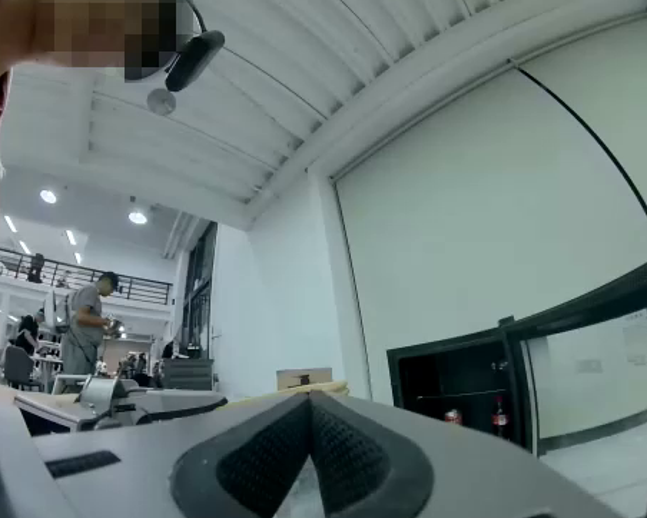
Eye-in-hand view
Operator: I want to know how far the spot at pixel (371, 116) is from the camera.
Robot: 1.63 metres
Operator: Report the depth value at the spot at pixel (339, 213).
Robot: 1.88 metres
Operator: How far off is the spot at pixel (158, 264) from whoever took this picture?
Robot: 5.73 metres
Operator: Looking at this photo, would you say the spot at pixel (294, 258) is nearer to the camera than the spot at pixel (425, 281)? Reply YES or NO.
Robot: NO
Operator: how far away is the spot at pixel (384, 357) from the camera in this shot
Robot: 1.26 metres
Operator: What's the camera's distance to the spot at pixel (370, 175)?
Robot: 1.78 metres
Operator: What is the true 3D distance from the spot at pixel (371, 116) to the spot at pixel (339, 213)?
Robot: 0.86 metres
